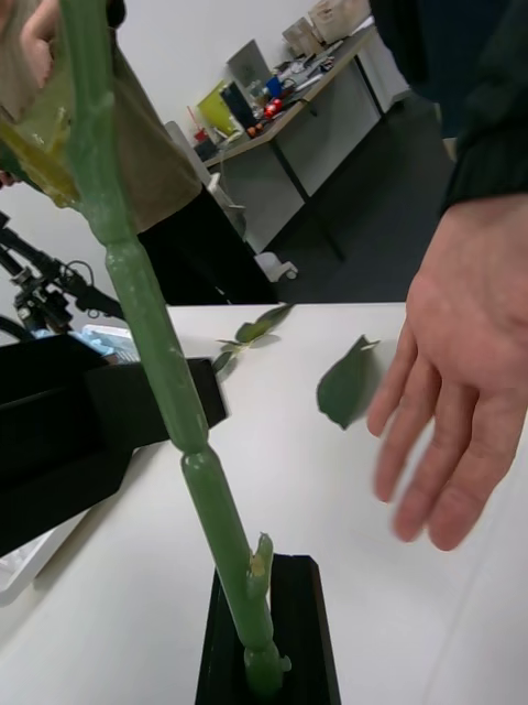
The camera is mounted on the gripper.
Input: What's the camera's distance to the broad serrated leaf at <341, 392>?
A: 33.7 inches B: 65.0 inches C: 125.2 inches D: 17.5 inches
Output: D
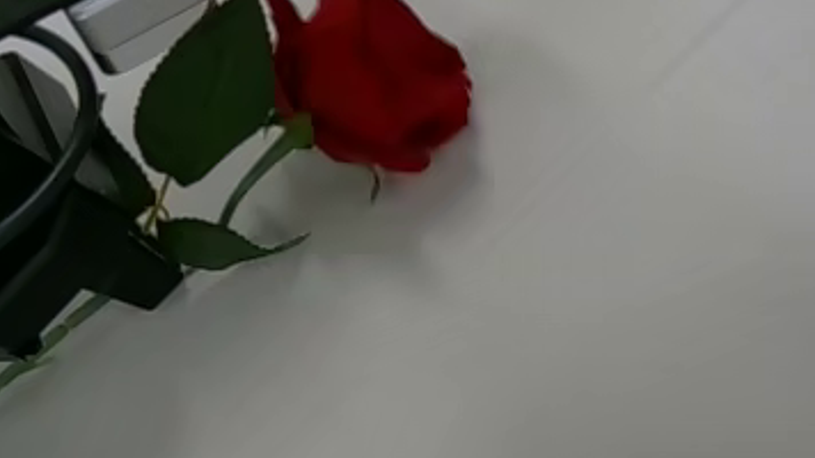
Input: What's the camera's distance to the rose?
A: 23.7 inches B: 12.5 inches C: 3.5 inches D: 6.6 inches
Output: B
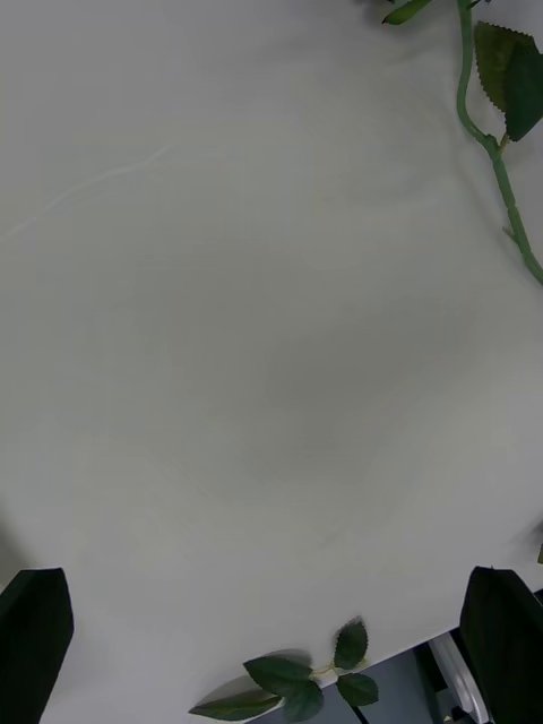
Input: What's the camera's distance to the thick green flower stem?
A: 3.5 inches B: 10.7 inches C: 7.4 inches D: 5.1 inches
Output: B
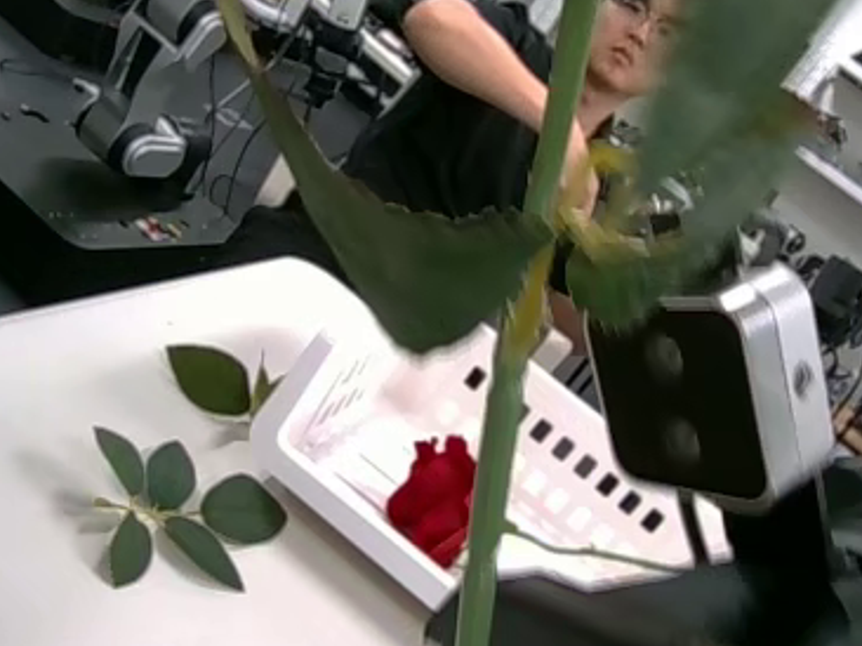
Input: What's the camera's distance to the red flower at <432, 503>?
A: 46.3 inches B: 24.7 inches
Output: B
